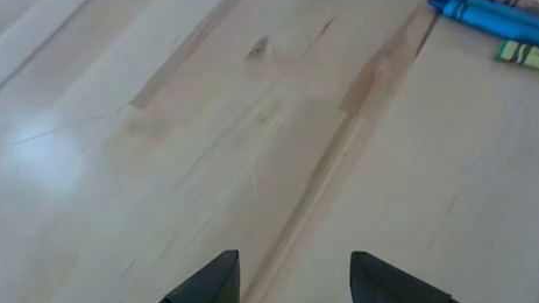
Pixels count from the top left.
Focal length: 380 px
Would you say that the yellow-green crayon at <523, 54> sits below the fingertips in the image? no
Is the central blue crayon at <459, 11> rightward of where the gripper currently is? yes
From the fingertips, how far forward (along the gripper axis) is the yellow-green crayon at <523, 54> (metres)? 0.107 metres
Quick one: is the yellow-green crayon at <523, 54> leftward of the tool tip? no
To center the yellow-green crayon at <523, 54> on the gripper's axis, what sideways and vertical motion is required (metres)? right: 0.122 metres; up: 0.061 metres
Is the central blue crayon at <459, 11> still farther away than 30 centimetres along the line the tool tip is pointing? no
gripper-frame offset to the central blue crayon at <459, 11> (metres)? right: 0.099 metres; up: 0.084 metres; forward: 0.134 metres
